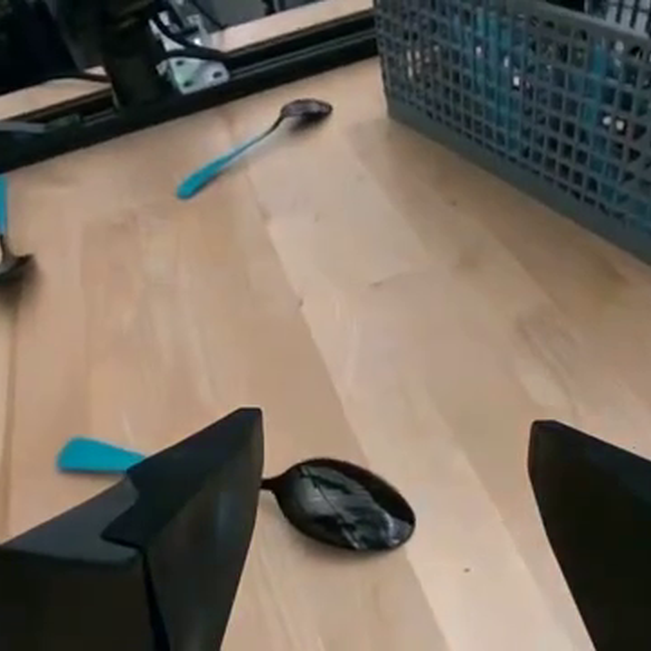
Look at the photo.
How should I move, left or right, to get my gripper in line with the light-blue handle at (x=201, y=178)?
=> left
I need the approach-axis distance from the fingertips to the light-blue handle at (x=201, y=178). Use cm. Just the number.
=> 40.5
